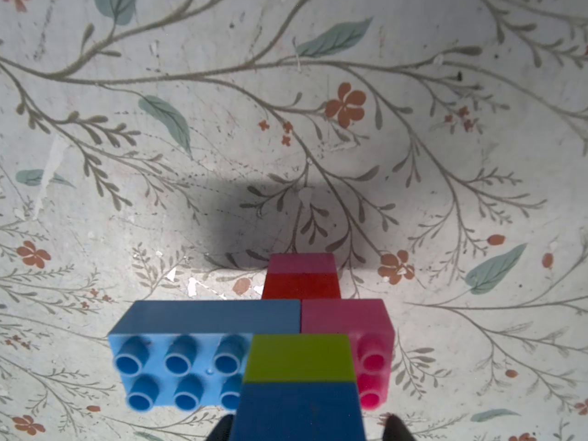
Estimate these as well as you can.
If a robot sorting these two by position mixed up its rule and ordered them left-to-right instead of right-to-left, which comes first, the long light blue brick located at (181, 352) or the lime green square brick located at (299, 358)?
The long light blue brick.
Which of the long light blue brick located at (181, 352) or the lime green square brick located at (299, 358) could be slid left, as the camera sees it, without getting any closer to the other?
The long light blue brick.
